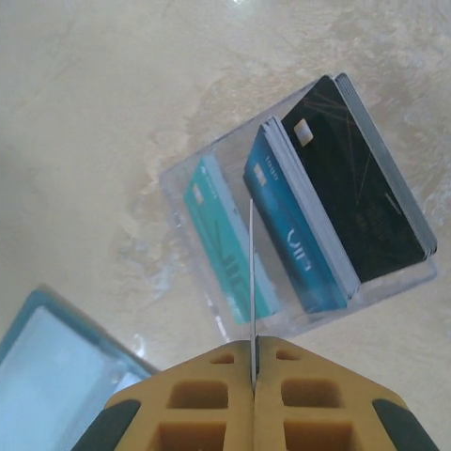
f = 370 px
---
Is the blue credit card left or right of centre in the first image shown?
right
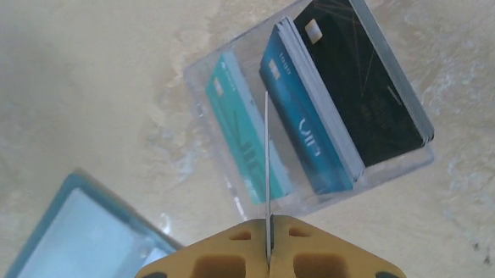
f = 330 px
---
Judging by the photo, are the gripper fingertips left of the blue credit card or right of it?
left
